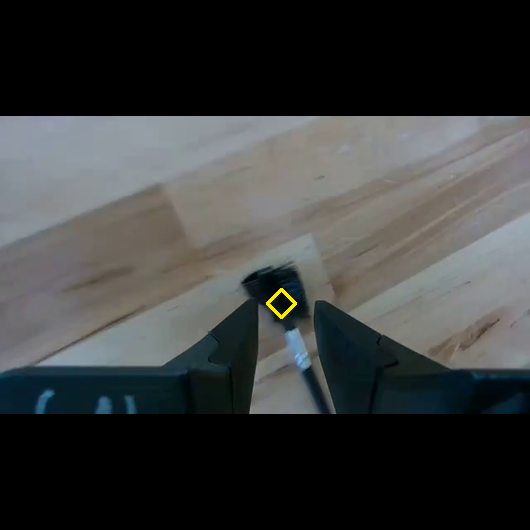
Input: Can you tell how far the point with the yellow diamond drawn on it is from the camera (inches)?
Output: 4.7
